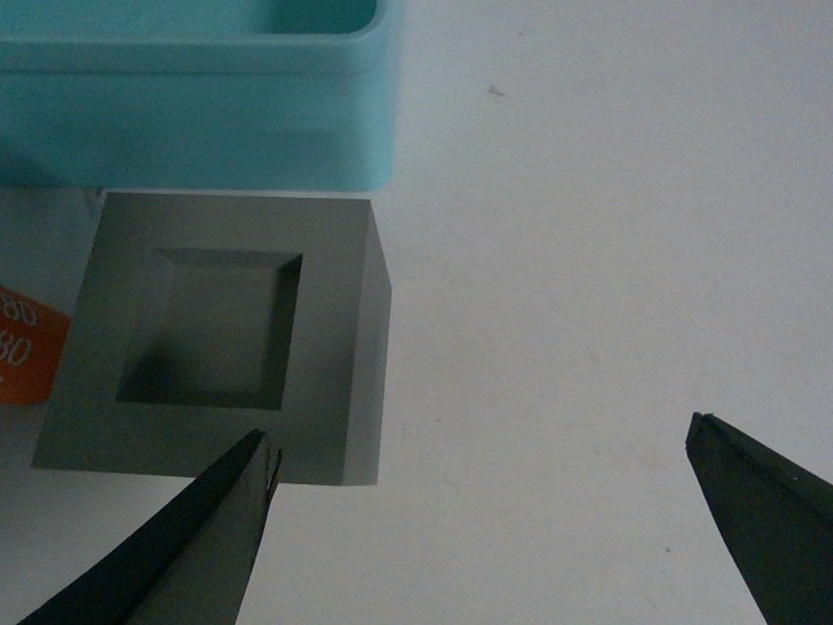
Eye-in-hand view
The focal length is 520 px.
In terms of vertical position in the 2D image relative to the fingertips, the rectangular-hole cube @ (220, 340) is further up.
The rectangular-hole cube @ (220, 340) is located 101 millimetres from the end effector's fingertips.
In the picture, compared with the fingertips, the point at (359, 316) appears higher.
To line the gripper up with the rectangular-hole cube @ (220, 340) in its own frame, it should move 73 millimetres left and 21 millimetres down.
